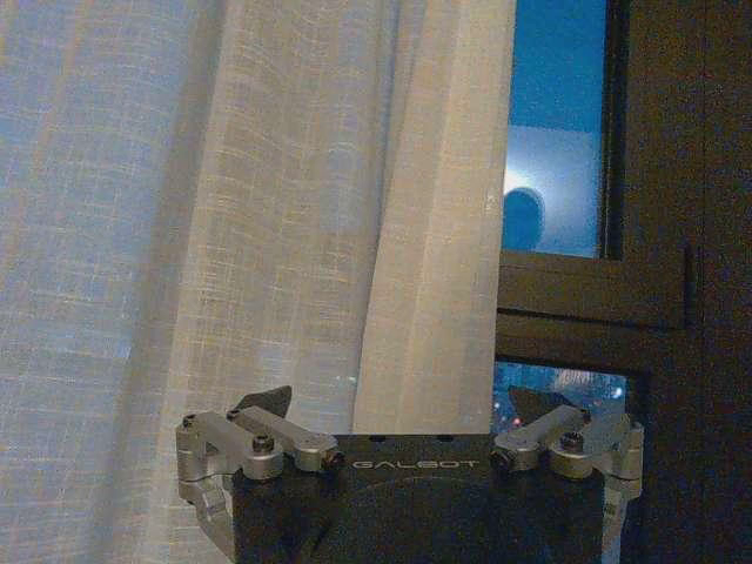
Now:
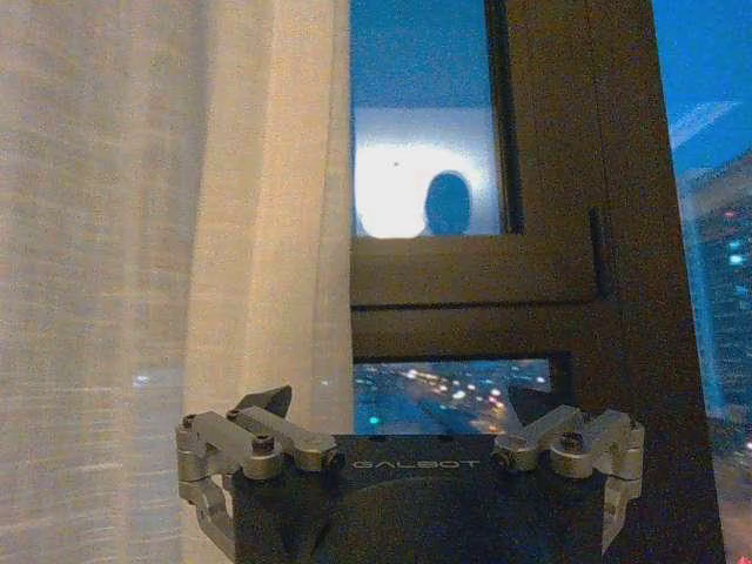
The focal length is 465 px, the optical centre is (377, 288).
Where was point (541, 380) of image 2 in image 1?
[620, 391]
